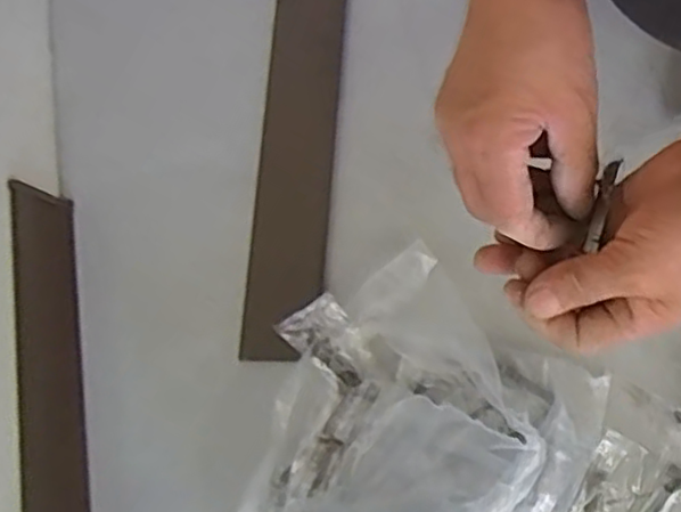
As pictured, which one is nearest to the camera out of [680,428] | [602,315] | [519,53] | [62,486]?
[519,53]

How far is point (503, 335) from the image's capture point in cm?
50.7

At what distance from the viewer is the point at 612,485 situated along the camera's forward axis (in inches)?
18.90

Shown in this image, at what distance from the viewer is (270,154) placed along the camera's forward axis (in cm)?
59.3

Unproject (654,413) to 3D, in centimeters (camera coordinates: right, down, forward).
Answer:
(21.4, 10.9, 48.1)

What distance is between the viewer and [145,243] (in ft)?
2.022

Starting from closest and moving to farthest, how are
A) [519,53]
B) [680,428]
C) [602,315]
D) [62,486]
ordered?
[519,53]
[602,315]
[680,428]
[62,486]

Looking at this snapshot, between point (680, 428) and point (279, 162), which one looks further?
point (279, 162)

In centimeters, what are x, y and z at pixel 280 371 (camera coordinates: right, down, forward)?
(-3.8, 8.2, 56.9)

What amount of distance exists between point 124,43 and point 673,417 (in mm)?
532

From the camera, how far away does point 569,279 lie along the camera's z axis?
33.7 cm

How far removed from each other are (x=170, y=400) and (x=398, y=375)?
0.162m

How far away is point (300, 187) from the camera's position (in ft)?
1.891

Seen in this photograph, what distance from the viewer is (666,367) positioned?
0.486m

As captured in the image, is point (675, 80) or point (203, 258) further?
point (203, 258)

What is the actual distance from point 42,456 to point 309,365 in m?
0.182

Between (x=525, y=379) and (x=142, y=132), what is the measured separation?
14.72 inches

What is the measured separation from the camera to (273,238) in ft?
1.887

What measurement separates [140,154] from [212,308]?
0.155 m

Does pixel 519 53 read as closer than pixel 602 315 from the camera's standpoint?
Yes

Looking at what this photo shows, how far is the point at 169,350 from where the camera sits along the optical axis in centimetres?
57.3

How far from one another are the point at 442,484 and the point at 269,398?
0.488ft

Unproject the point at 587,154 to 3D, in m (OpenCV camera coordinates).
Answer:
(0.115, -0.047, 0.329)
